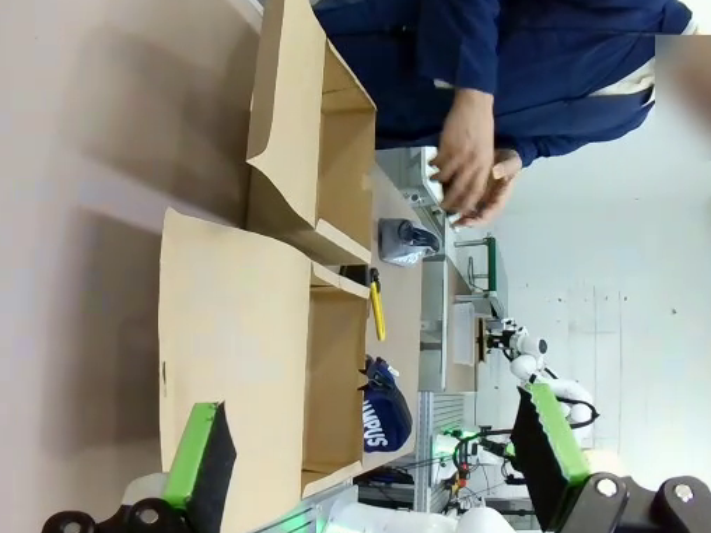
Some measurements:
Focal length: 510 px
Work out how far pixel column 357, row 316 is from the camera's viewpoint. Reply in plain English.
Pixel column 357, row 316 sits about 26.6 in away.
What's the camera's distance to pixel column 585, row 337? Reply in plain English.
Close to 138.8 in.
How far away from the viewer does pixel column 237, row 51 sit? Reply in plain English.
It's 21.3 in away.
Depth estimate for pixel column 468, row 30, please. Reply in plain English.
Roughly 24.9 in.
